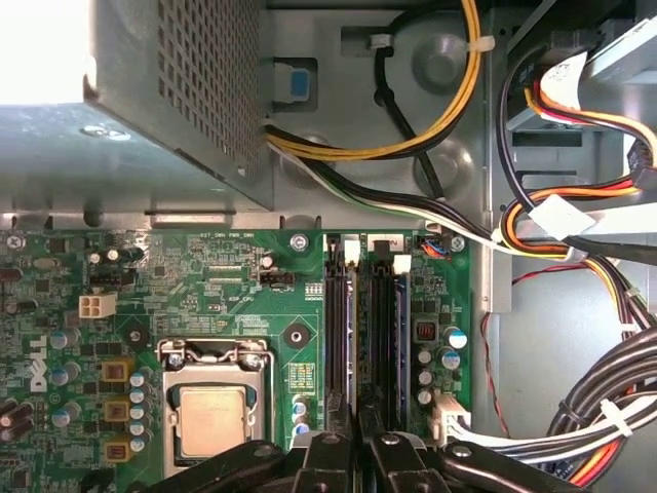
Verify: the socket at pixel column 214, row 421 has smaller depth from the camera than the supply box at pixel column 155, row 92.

No

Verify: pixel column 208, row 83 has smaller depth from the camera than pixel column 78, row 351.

Yes

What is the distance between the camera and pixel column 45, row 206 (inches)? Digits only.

7.0

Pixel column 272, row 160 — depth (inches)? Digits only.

7.6

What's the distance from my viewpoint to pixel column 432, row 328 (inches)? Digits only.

7.2

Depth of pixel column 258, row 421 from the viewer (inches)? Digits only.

7.2

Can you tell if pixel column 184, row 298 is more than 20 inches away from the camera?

No

